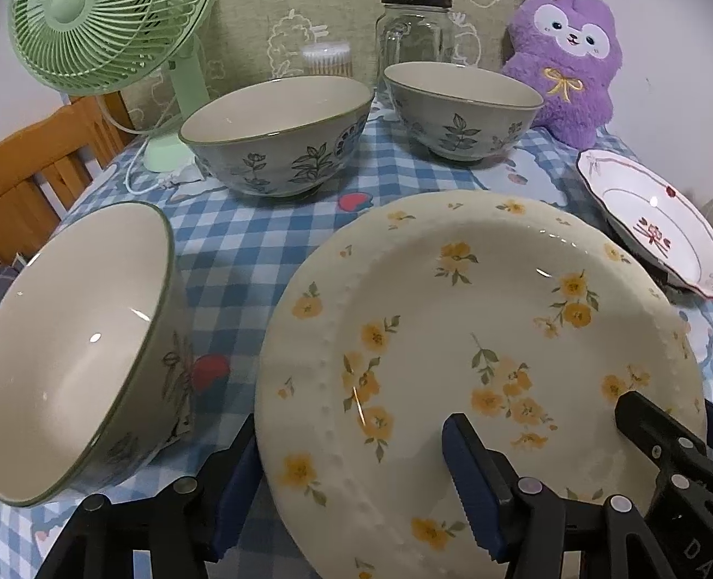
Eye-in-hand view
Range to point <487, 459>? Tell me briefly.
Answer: Estimated at 7.9 centimeters.
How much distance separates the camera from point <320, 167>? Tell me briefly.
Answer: The depth is 18.7 centimeters.
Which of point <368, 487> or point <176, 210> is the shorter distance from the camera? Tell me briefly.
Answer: Point <368, 487> is in front.
